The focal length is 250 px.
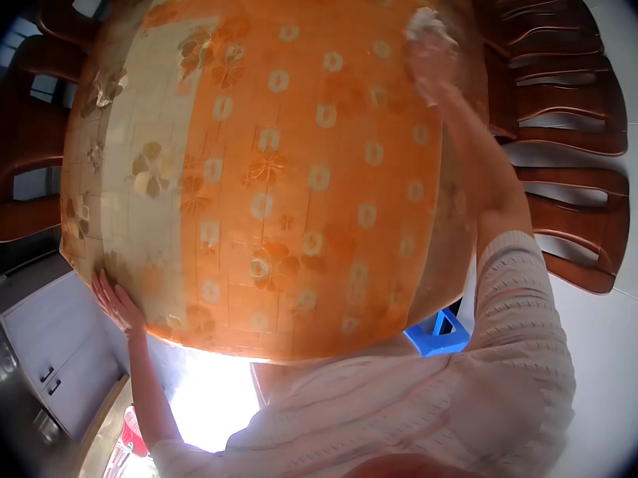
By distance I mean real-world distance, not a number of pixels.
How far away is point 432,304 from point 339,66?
1.476 feet

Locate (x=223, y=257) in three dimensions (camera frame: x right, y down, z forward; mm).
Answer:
(-144, 29, 353)

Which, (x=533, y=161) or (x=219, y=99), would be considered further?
(x=533, y=161)

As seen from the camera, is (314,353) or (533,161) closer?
(314,353)

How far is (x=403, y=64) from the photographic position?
325 mm

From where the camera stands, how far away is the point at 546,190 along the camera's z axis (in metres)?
0.640

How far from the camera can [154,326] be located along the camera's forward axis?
36.4 centimetres

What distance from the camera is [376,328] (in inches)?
16.24

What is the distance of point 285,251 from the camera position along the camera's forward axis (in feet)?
1.200

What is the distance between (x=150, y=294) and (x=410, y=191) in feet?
1.563

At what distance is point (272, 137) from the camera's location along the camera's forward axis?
33.0 cm

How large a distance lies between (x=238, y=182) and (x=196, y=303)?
211 mm

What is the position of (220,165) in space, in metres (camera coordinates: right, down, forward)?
(-0.145, -0.106, 0.327)

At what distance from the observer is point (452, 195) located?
375 millimetres

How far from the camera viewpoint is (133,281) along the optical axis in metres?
0.340

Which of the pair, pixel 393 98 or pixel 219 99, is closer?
pixel 219 99

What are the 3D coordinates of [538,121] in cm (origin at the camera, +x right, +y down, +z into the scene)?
(95.2, -50.3, 64.7)

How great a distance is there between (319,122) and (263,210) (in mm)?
155

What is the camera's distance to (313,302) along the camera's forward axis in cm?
38.9

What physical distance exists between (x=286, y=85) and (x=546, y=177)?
102.2 cm

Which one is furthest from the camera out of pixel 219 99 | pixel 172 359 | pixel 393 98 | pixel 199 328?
pixel 172 359

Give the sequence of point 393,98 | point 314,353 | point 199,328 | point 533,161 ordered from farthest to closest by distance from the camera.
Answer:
point 533,161 → point 314,353 → point 199,328 → point 393,98

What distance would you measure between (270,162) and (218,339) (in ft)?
1.027
